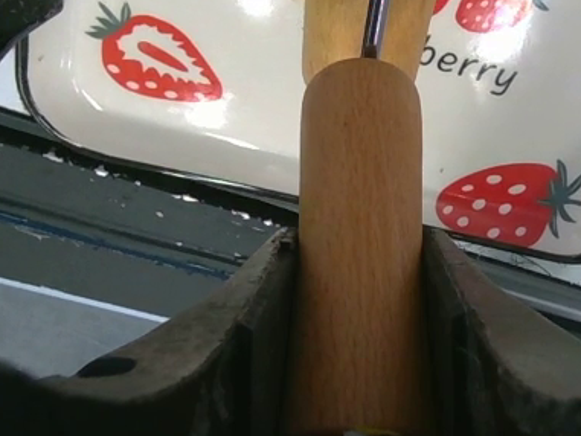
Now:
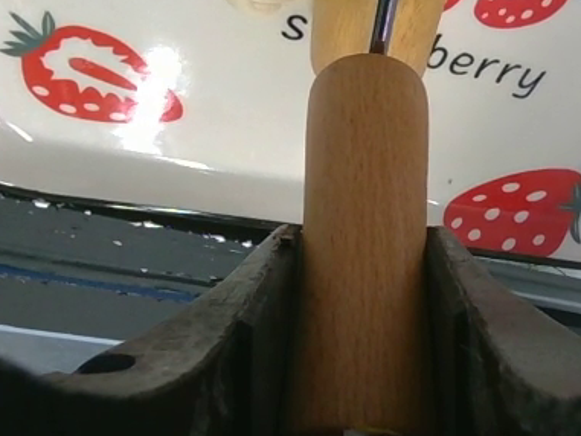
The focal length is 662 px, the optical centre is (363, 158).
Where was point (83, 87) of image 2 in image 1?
[146, 67]
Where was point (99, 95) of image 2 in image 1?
[158, 75]
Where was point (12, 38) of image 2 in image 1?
[97, 23]
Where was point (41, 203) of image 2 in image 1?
[101, 172]
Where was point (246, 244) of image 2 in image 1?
[266, 223]
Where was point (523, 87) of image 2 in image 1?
[499, 85]
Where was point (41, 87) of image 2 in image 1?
[114, 65]
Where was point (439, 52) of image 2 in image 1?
[429, 51]
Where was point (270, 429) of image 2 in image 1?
on the gripper
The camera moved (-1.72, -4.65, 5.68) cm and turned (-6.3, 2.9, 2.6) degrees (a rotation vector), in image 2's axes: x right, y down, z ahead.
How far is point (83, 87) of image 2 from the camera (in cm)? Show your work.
Same point in image 1: (146, 67)
Lens distortion: small
Corrected for the turn = (146, 67) rotated by (6.3, -2.9, -2.6) degrees = (97, 0)
Disparity in y = 0 - 87 = -87 px
Pixels from centre = 0 - 158 = -158 px
Depth = (focal length * move down - pixels from centre * move ahead) / disparity = (662 * (-4.65) - (-158) * 5.68) / (-87) = (-3078.3 - (-897.44)) / (-87) = -2180.86 / (-87) = 25.1 cm
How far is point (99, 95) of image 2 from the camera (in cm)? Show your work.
Same point in image 1: (158, 75)
Lens distortion: small
Corrected for the turn = (158, 75) rotated by (6.3, -2.9, -2.6) degrees = (111, 8)
Disparity in y = 8 - 95 = -87 px
Pixels from centre = 8 - 158 = -150 px
Depth = (focal length * move down - pixels from centre * move ahead) / disparity = (662 * (-4.65) - (-150) * 5.68) / (-87) = (-3078.3 - (-852)) / (-87) = -2226.3 / (-87) = 25.6 cm
